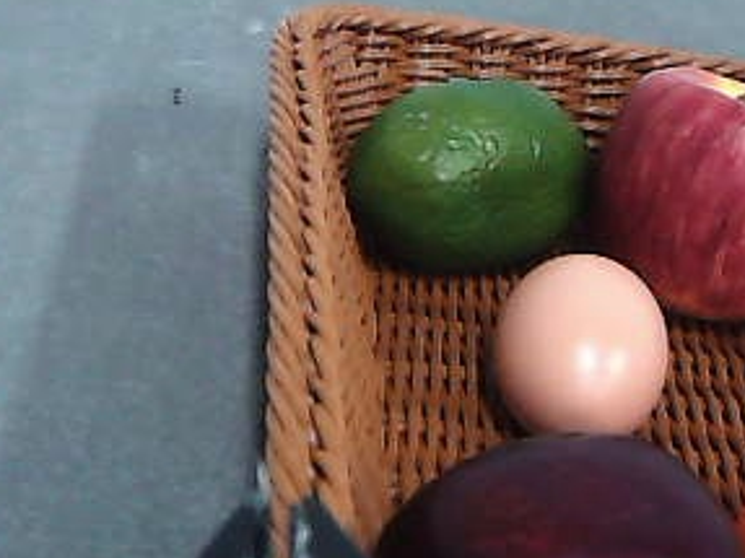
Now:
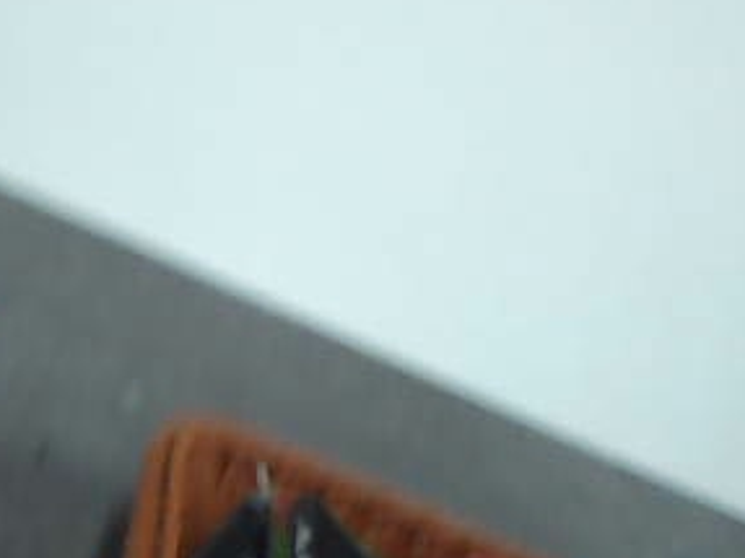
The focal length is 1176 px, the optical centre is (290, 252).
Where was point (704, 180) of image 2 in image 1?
out of view
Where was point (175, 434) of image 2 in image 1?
[295, 26]
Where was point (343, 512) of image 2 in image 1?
[502, 57]
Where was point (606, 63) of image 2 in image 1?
out of view
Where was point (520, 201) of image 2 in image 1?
out of view
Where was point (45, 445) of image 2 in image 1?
[177, 86]
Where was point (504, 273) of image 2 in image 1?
out of view
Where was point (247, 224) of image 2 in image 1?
out of view
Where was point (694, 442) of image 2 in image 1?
out of view
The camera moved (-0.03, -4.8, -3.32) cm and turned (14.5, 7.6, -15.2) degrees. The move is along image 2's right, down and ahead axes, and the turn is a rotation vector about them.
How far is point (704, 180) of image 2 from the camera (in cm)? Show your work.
Same point in image 1: out of view, so can't triangulate
Estimated depth ≈ 74.5 cm
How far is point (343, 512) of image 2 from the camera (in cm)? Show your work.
Same point in image 1: (502, 57)
Lens distortion: small
With the camera's turn undone = (502, 57) rotated by (-14.5, -7.6, 15.2) degrees = (348, 395)
Shift in y = 395 - 512 = -117 px
Pixels from centre = 395 - 252 = 143 px
Depth = (focal length × move down - pixels from centre × move ahead) / shift = (1176 × (-4.8) - 143 × (-3.32)) / (-117) = (-5644.8 - (-474.76)) / (-117) = -5170.04 / (-117) = 44.2 cm
